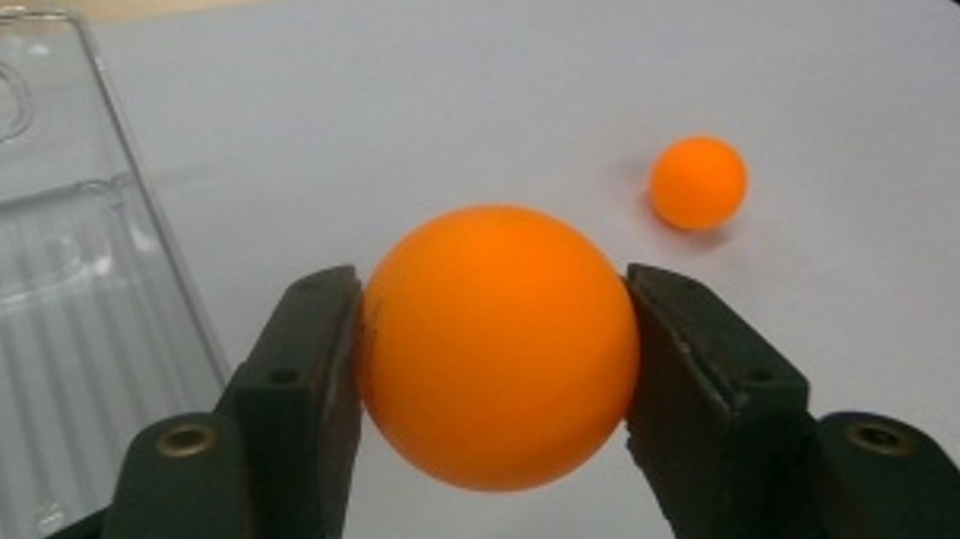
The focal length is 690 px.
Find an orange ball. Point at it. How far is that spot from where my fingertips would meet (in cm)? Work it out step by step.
Where the fingertips would meet: at (487, 318), depth ≈ 11.2 cm
Orange ball: at (698, 179), depth ≈ 28.0 cm
Ahead = object depth - fingertip depth = 28.0 - 11.2 = 16.8 cm
Right of the fingertips ≈ 10.3 cm
Down from the fingertips ≈ -4.7 cm
Distance = √(ahead² + right² + down²) = √(16.8² + 10.3² + (-4.7)²) = 20.3 cm
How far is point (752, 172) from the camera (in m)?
0.34
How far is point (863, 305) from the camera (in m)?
0.29
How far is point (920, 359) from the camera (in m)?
0.28
